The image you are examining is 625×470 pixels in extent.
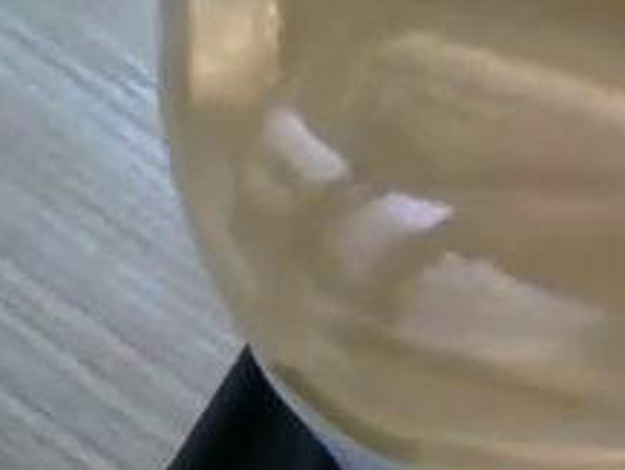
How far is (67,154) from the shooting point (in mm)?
240

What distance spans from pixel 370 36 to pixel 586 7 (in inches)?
1.73

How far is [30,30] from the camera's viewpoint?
9.89 inches

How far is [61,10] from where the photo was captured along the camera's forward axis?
9.87 inches

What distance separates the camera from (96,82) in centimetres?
24.4

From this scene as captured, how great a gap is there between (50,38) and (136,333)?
7.7 centimetres

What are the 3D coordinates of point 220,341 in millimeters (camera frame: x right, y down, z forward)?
(-19, 24, 219)

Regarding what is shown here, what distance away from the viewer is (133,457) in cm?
21.5

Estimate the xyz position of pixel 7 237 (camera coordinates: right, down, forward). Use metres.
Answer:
(-0.067, 0.001, 0.238)

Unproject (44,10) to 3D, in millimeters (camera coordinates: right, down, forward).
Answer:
(-62, -54, 252)

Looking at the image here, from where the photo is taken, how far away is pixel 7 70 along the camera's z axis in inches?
9.84

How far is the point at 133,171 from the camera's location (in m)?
0.236

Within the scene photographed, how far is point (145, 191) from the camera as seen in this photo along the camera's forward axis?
0.233 meters

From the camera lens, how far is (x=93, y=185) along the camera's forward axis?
237 mm
